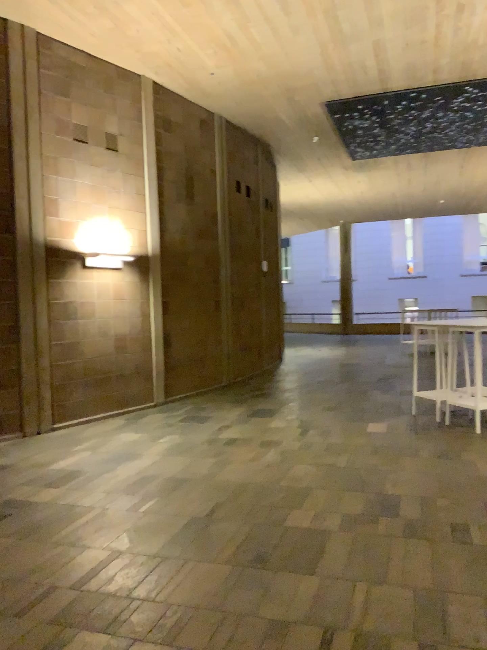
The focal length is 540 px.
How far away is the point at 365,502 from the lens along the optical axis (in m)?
3.85

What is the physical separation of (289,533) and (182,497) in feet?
3.27

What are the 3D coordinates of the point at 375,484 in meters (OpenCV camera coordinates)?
(1.03, 1.29, 4.19)

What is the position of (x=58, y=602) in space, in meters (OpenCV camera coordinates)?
(-0.92, 1.42, 2.70)

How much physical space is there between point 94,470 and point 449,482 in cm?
298

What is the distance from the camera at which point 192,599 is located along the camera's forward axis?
2678 mm

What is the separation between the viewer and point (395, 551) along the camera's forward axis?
10.2ft

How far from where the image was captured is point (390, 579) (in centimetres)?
281

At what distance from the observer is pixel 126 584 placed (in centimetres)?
285

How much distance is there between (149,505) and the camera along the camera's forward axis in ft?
12.9

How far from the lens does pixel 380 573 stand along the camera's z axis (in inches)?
113

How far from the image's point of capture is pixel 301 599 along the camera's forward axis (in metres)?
2.65

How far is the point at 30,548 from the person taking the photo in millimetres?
3328

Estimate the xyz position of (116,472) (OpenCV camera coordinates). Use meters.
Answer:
(-1.09, 1.34, 4.71)
